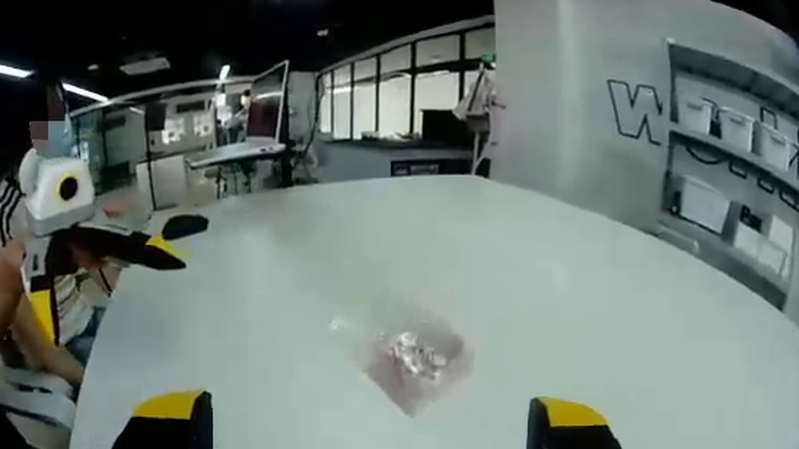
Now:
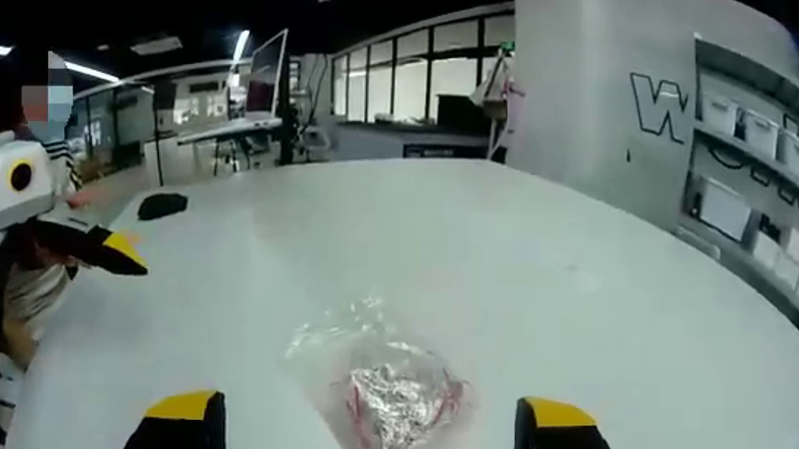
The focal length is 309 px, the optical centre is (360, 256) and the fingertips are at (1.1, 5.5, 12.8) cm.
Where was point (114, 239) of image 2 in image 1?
[155, 241]
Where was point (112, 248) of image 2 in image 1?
[156, 247]
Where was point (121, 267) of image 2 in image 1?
[166, 264]
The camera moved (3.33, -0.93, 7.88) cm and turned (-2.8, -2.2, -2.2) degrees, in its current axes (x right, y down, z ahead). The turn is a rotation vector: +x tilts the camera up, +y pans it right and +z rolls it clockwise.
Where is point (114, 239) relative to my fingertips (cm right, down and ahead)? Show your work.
In image 1: (155, 241)
Lens distortion: too large to triangulate
Depth ≈ 19.7 cm
Right of the camera ≈ -20.5 cm
Down from the camera ≈ -1.4 cm
From the fingertips = (right, down, depth) - fingertips = (-20.5, -1.4, 19.7) - (1.1, 5.5, 12.8) = (-21.6, -6.9, 6.9) cm
Would closing now pinch that exact spot? no
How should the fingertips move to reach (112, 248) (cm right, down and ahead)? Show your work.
In image 1: (156, 247)
Lens distortion: too large to triangulate
Depth ≈ 19.0 cm
Right of the camera ≈ -20.0 cm
Down from the camera ≈ -0.7 cm
From the fingertips = (right, down, depth) - fingertips = (-20.0, -0.7, 19.0) - (1.1, 5.5, 12.8) = (-21.1, -6.2, 6.2) cm
Would closing now pinch that exact spot? no
